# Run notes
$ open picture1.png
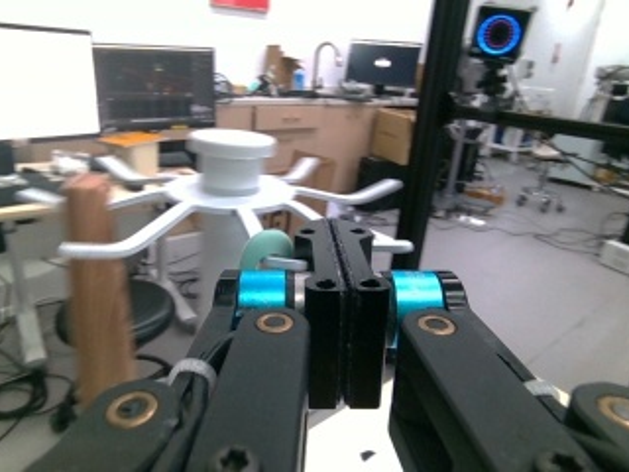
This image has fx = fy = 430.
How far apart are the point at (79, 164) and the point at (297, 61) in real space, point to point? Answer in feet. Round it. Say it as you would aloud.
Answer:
Seven feet
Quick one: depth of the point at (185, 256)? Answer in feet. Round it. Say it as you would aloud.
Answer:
Eight feet
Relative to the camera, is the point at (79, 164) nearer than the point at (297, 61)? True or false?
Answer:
True
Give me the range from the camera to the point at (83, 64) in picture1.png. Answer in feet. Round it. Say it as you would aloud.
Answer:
Five feet
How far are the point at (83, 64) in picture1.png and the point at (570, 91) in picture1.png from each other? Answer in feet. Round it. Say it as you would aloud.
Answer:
Nineteen feet
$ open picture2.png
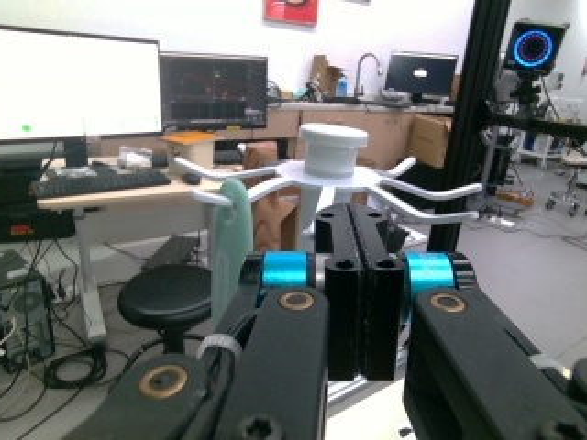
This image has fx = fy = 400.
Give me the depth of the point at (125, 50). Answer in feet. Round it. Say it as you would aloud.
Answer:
Five feet
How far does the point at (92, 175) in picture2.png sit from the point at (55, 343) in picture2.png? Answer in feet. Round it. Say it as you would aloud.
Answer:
Two feet
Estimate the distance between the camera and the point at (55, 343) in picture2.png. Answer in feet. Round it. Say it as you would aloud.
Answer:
Five feet
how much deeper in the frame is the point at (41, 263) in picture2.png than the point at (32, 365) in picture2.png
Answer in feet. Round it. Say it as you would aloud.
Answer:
Two feet
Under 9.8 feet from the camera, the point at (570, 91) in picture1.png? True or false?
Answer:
False
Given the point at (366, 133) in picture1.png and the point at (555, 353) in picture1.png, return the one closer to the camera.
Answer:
The point at (555, 353) in picture1.png
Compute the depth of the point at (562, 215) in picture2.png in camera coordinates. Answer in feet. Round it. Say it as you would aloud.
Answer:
Eleven feet
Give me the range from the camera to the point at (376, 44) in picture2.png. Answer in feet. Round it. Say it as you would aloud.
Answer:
Twelve feet
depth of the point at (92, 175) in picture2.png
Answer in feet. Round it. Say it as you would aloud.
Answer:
Five feet
